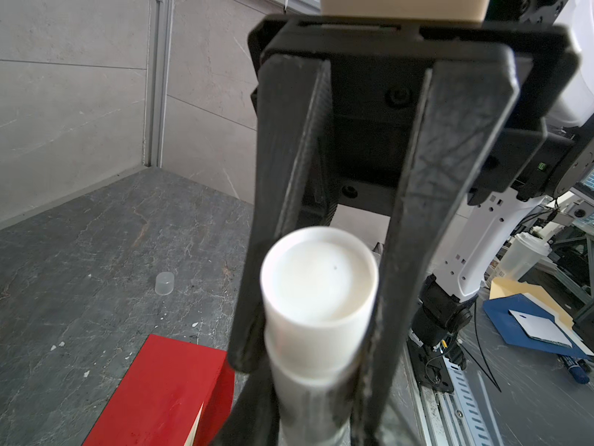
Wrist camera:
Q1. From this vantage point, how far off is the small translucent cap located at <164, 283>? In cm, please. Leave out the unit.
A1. 42.4

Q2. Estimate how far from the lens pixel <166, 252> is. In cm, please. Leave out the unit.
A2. 49.7

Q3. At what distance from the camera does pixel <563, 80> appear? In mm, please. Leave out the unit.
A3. 60

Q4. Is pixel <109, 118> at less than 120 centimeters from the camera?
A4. yes

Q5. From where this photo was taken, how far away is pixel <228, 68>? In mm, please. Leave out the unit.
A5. 641

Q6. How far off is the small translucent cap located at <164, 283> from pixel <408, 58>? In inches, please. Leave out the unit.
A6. 17.9

